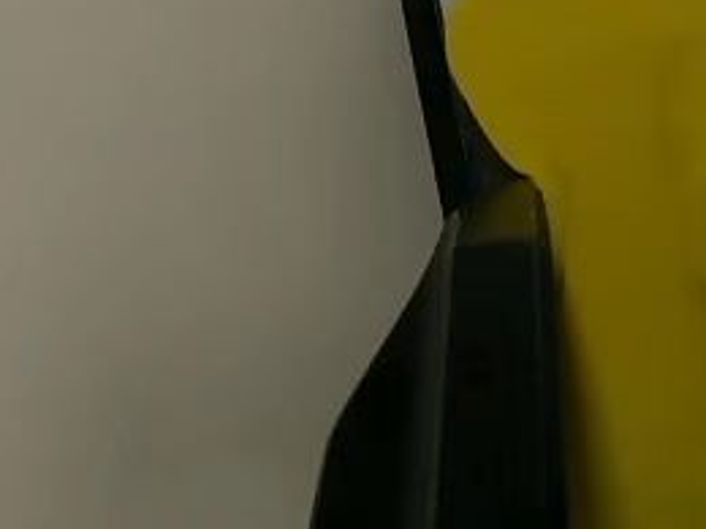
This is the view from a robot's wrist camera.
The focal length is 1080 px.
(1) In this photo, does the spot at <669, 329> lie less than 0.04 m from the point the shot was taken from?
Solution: No.
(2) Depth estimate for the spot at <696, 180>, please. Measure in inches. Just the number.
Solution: 4
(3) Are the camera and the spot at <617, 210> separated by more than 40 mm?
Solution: Yes.
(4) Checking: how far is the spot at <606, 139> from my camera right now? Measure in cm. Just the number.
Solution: 9
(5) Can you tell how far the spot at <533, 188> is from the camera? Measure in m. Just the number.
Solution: 0.09
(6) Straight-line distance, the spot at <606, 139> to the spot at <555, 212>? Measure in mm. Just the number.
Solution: 9
